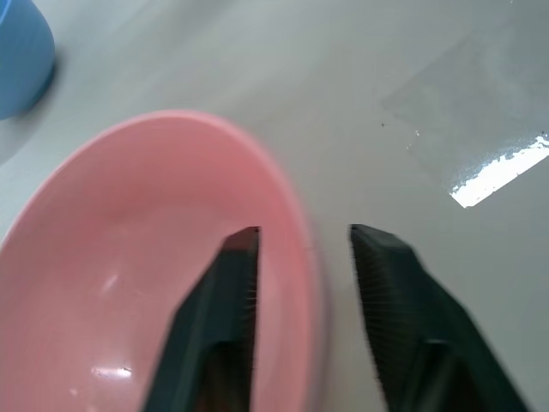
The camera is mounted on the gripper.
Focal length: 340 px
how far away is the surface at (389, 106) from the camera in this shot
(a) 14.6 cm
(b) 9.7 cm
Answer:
a
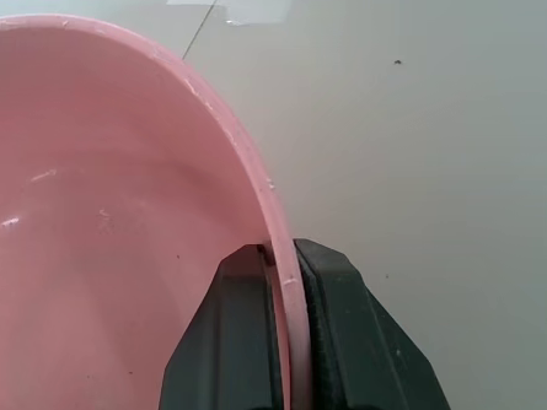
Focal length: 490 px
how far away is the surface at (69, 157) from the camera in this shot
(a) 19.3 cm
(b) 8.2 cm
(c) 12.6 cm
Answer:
c
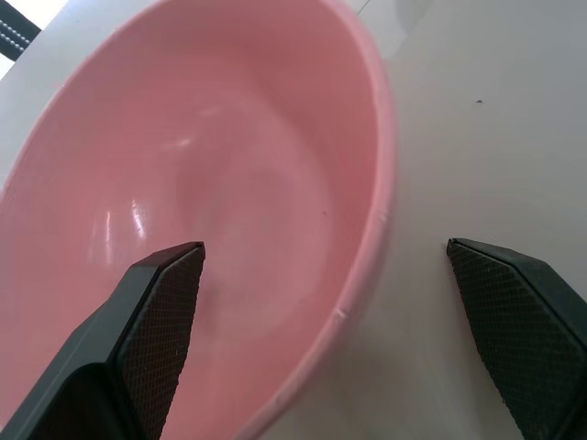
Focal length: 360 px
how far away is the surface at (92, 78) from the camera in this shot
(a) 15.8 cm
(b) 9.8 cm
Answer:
a
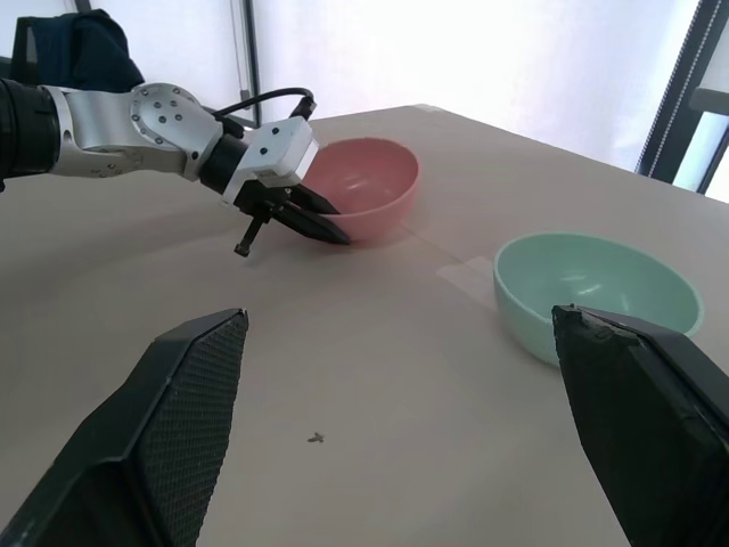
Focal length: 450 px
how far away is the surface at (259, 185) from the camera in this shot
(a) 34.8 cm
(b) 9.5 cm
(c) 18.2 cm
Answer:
a
